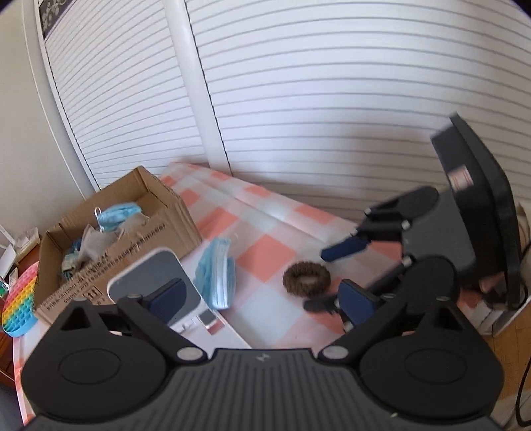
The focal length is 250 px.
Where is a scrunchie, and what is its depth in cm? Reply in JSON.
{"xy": [307, 277], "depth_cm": 24.9}
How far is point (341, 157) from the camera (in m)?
0.410
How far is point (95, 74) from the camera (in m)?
0.511
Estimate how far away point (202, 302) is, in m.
0.223
